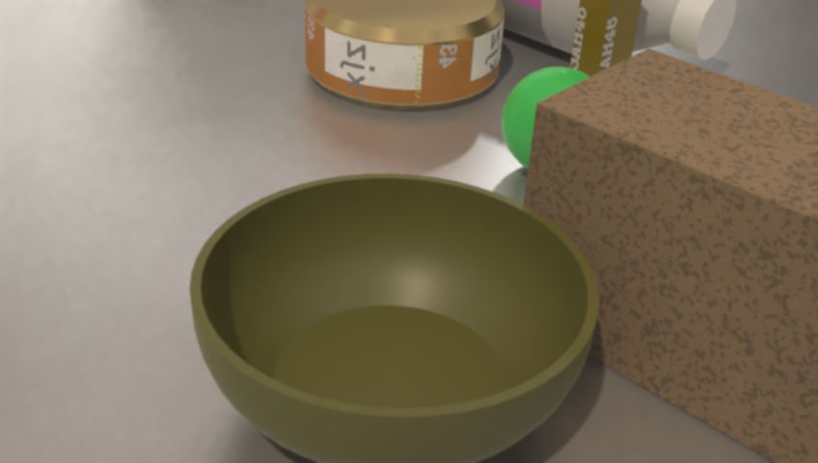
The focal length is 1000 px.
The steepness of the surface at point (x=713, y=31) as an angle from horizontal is 90 deg.
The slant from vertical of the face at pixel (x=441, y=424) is 1 deg.
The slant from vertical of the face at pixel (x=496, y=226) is 6 deg.
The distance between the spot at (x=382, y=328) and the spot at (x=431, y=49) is 152 mm.
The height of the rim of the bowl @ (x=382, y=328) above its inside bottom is 33 mm.
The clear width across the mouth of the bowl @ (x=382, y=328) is 94 mm.
